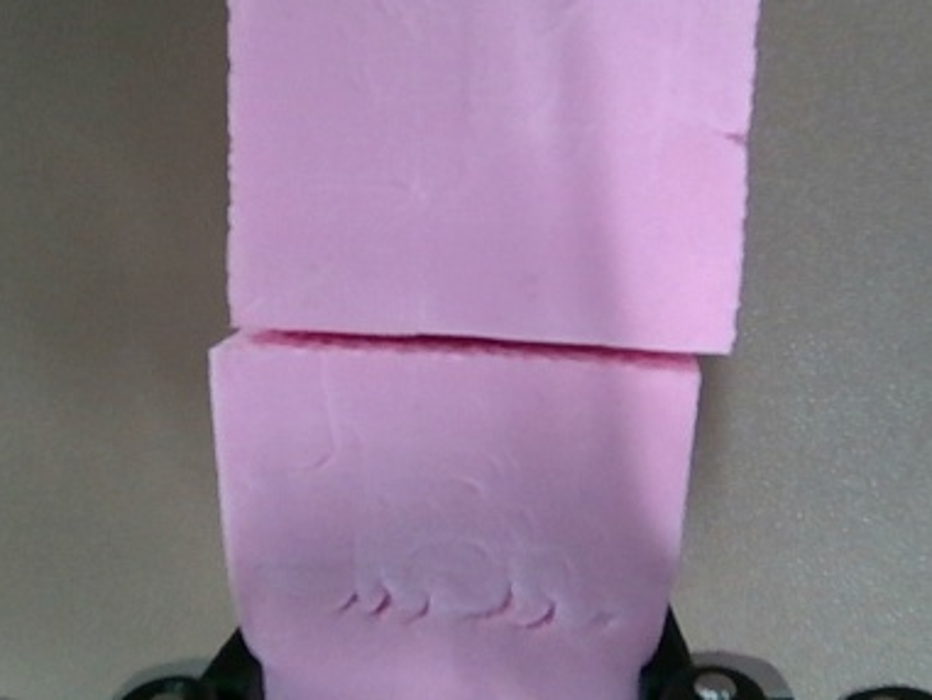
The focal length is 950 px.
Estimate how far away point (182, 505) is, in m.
0.187
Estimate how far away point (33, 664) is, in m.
0.195
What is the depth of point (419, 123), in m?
0.107
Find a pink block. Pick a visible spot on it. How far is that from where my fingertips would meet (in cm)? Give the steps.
Where the fingertips would meet: at (467, 603), depth ≈ 16.4 cm
Pink block: at (451, 595), depth ≈ 11.6 cm
Ahead = object depth − fingertip depth = 11.6 − 16.4 = -4.8 cm
Right of the fingertips ≈ 0.1 cm
Down from the fingertips ≈ -1.8 cm
Total distance = √(ahead² + right² + down²) = √((-4.8)² + 0.1² + (-1.8)²) = 5.1 cm
